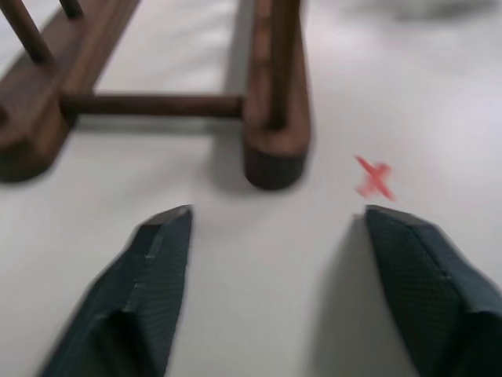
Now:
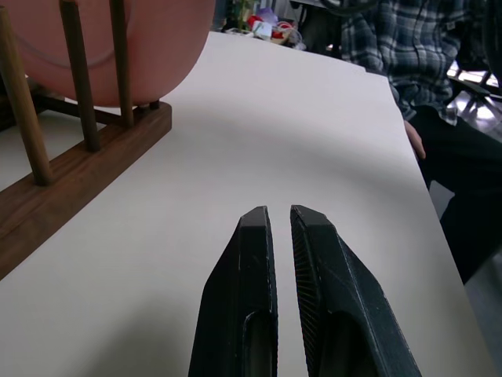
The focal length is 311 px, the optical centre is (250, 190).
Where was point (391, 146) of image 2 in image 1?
out of view
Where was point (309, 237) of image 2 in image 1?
on the gripper
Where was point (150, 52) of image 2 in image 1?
out of view
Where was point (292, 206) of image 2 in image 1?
on the gripper
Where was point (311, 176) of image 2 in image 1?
out of view
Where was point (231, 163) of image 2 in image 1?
out of view
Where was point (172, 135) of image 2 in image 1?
out of view
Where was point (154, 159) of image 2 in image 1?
out of view
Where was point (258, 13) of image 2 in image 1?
out of view
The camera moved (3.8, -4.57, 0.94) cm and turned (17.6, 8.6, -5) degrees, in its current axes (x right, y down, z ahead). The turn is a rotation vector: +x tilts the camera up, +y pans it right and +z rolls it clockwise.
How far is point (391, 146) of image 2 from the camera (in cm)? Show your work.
In image 1: out of view, so can't triangulate
Depth: about 31.9 cm
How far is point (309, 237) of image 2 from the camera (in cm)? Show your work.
In image 1: it moves with the camera, so can't triangulate
Depth: about 7.5 cm
